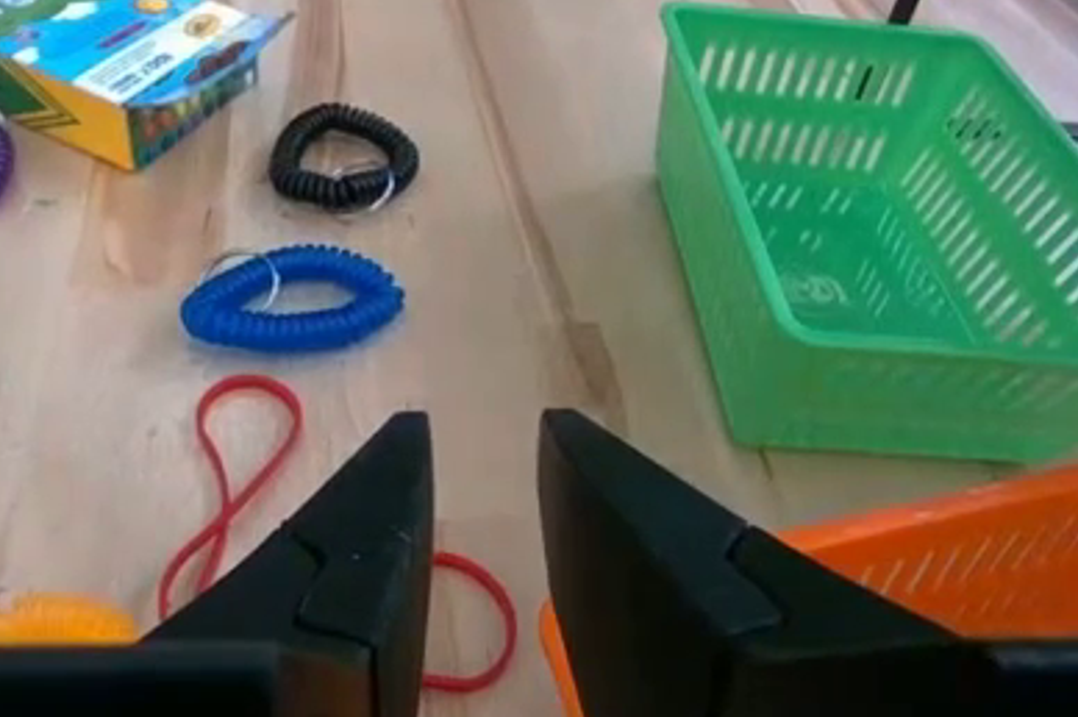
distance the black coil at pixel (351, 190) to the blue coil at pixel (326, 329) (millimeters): 61
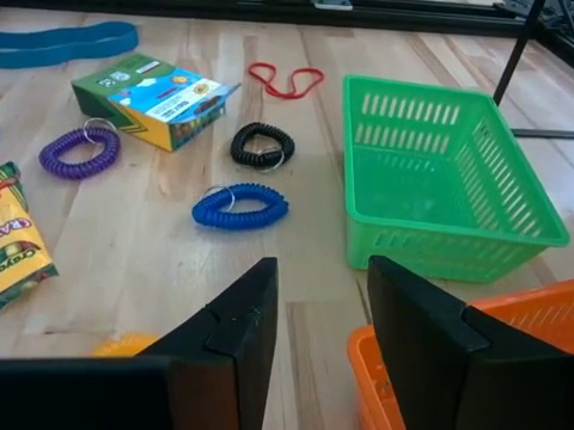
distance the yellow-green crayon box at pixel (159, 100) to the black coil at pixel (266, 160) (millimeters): 95
